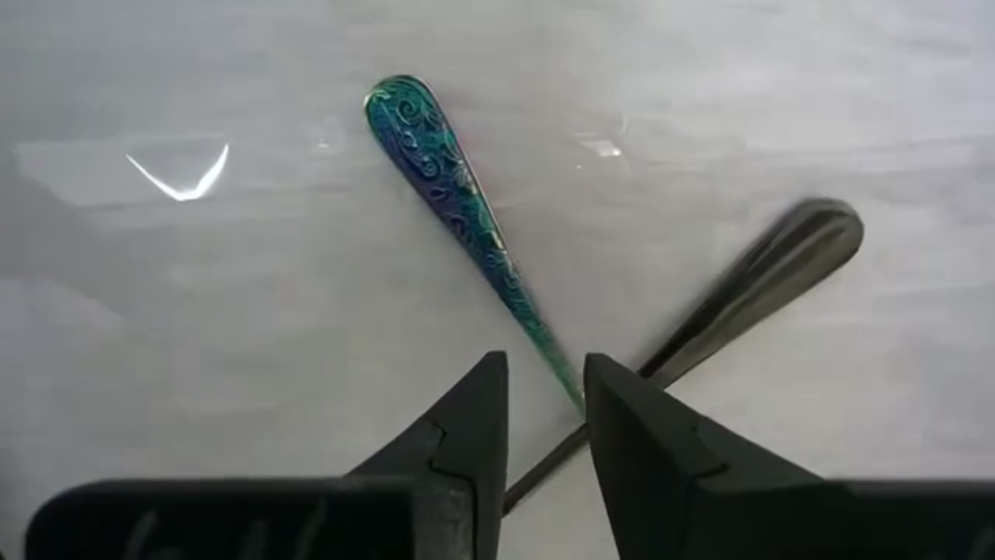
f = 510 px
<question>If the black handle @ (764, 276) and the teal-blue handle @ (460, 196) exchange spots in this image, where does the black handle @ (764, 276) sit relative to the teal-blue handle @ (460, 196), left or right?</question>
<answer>left</answer>
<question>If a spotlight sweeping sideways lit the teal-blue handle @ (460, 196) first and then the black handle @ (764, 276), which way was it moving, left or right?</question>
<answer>right</answer>
